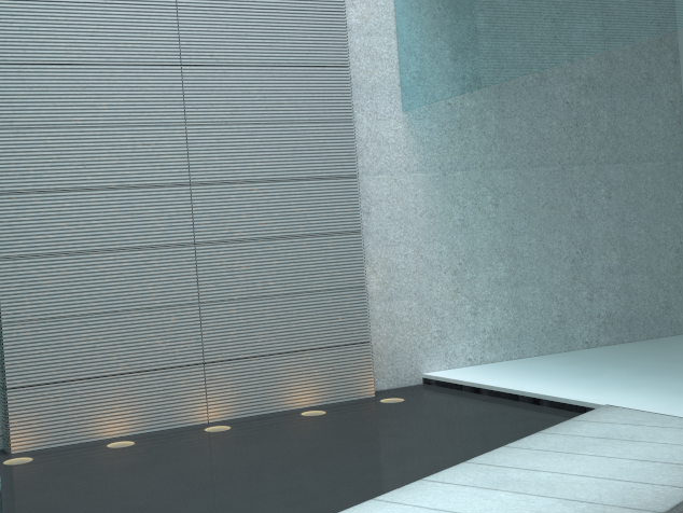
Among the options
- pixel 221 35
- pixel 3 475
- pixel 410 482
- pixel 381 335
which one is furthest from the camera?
pixel 381 335

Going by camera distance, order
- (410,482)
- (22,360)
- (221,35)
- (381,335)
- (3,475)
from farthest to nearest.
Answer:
(381,335) > (221,35) > (22,360) > (3,475) > (410,482)

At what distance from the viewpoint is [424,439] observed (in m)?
4.22

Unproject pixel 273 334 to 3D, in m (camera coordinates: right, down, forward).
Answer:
(-0.37, 0.42, 5.11)

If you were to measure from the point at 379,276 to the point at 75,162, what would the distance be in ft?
6.29

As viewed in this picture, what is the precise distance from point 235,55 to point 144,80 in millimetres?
525

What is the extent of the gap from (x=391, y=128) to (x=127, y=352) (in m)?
2.08

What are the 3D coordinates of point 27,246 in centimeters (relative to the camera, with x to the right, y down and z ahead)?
(-151, -5, 452)

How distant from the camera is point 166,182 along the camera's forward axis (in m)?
4.85

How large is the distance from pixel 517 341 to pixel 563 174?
1140 mm

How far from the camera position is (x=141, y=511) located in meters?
3.34

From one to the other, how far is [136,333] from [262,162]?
3.72ft

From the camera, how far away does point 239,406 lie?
16.4 feet

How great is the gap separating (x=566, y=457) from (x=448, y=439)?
31.1 inches

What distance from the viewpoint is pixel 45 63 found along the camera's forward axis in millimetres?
4577

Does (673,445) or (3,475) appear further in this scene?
(3,475)

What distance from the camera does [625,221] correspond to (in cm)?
652

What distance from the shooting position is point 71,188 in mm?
4634

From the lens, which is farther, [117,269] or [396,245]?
[396,245]

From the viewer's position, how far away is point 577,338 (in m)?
6.31

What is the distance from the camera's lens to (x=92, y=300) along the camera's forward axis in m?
4.66

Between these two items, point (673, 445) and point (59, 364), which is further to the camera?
point (59, 364)

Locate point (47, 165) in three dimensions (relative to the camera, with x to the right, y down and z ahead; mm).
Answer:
(-1430, -443, 4577)
